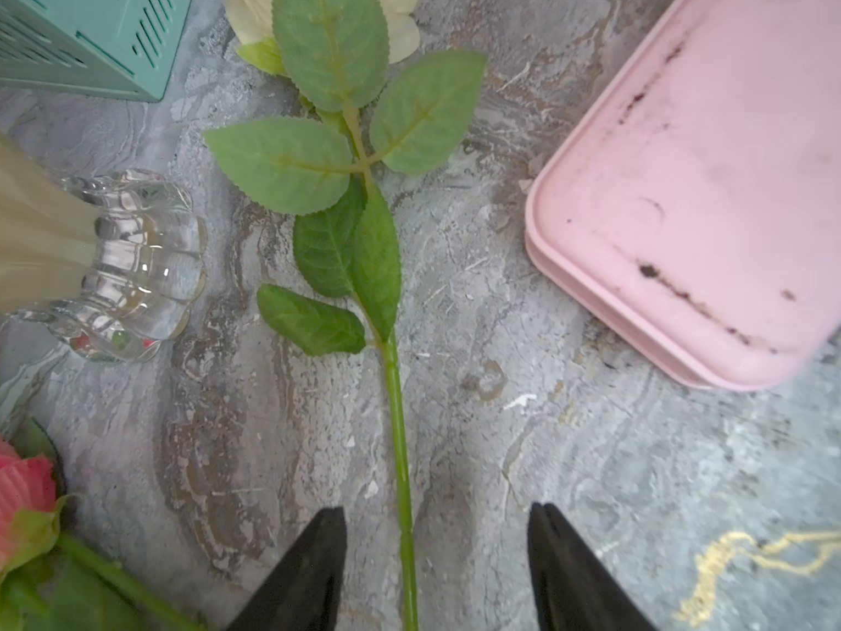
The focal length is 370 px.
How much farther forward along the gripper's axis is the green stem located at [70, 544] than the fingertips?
~40 mm.
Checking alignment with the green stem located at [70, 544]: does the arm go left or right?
Left.
